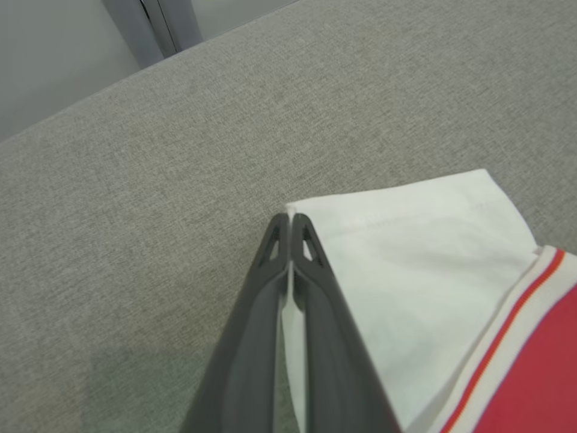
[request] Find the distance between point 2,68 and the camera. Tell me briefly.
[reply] 0.34m or so.
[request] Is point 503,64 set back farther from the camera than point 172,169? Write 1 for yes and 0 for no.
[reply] 1
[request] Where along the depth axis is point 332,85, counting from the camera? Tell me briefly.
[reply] 0.16m, roughly.
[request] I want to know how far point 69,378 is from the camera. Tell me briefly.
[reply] Maybe 0.12m.
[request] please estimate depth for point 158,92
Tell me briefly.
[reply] 0.16m or so.
